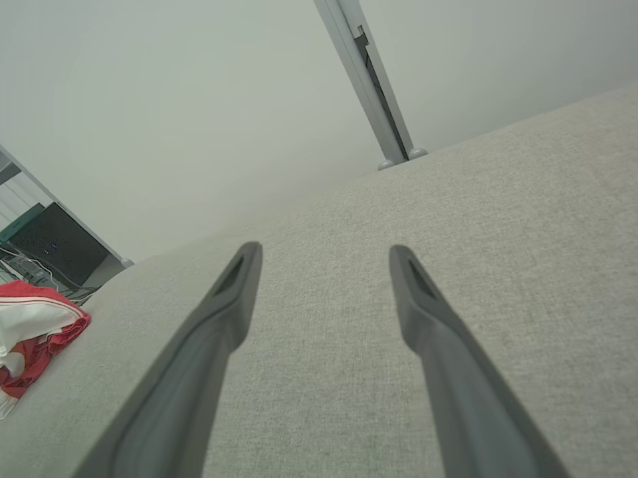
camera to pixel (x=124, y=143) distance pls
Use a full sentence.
Along the camera's viewing axis, pixel (x=124, y=143) is 82.9 centimetres out.
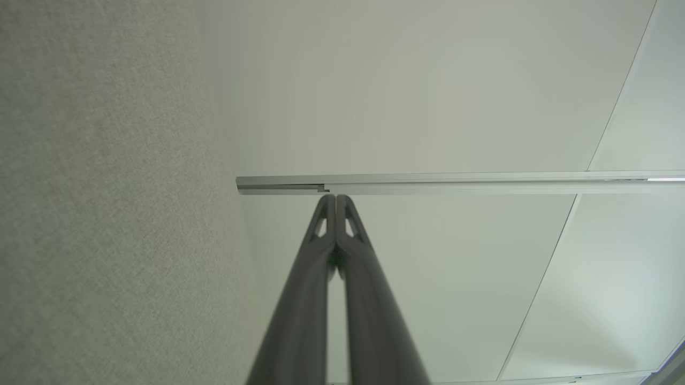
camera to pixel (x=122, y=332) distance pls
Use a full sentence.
Along the camera's viewing axis, pixel (x=122, y=332) is 17.3 centimetres out.
